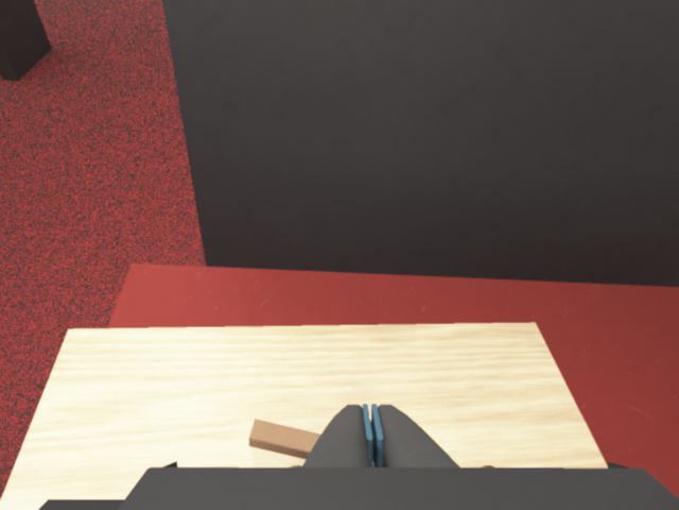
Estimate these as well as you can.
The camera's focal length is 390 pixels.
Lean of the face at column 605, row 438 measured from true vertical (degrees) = 90 degrees
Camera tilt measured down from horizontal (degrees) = 48 degrees
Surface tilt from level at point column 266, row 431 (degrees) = 0 degrees
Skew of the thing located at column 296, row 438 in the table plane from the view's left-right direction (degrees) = 10 degrees
